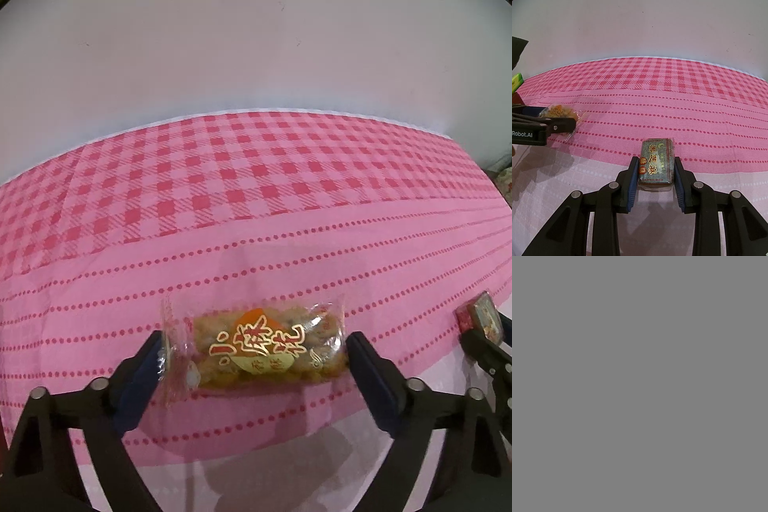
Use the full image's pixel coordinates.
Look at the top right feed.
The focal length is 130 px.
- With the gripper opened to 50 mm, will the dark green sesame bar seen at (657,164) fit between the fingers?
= yes
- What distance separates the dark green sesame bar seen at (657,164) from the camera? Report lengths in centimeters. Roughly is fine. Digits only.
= 11
